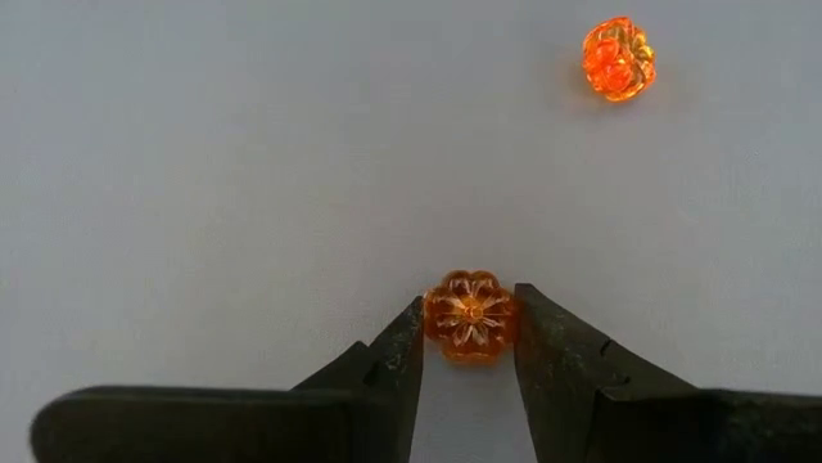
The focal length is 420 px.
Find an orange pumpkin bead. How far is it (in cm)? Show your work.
Location: (469, 315)
Opposite edges: (470, 272), (470, 364)
Size in pixels = 364 - 272 = 92 px
Physical size ≈ 2.2 cm
Distance = focal length × physical size / size in pixels = 420 × 2.2 / 92 = 10.0 cm
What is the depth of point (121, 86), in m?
0.127
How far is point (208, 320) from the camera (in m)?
0.108
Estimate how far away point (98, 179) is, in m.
0.119
